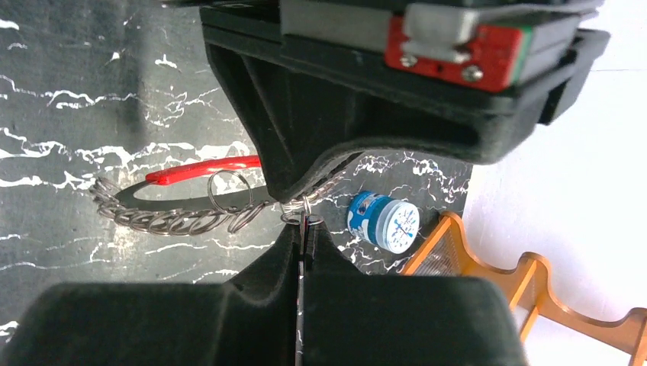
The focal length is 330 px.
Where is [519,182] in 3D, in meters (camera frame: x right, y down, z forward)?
(0.358, -0.007, 0.603)

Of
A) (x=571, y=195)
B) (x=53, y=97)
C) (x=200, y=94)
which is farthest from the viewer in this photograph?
(x=571, y=195)

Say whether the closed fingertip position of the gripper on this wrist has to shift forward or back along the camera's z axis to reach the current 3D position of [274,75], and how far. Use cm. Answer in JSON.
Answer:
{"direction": "back", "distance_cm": 4.4}

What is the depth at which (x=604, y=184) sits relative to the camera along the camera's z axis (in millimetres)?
515

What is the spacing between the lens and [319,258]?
0.304 feet

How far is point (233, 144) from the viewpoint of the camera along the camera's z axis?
314mm

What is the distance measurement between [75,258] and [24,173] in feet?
0.234

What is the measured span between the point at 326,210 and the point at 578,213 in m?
0.434

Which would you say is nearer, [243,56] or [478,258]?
[243,56]

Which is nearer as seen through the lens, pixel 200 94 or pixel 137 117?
pixel 137 117

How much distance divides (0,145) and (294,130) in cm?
22.1

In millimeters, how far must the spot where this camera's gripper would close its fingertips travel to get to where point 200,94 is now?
194

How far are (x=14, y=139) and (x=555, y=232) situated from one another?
70.0cm

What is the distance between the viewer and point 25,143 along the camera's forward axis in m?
0.218

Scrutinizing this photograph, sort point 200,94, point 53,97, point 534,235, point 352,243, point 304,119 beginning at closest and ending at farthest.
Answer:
point 304,119 → point 53,97 → point 200,94 → point 352,243 → point 534,235

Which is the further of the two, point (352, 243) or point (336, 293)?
point (352, 243)

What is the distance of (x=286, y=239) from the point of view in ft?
0.369

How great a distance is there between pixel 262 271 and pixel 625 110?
647mm

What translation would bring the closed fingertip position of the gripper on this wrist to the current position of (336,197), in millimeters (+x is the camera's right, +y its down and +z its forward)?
(23, -4, 267)

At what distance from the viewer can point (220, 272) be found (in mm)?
332

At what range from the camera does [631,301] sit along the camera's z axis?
488 millimetres

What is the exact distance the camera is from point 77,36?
224mm

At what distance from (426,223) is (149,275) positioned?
433 millimetres

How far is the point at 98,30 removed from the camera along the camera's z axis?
23.1 centimetres

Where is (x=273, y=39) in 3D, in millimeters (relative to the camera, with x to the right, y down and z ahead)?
(-13, -37, 83)

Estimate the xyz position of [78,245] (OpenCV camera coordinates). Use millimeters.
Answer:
(-187, 45, 249)

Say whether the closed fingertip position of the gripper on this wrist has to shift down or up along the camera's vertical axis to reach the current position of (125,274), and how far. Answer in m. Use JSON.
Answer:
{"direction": "down", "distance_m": 0.056}
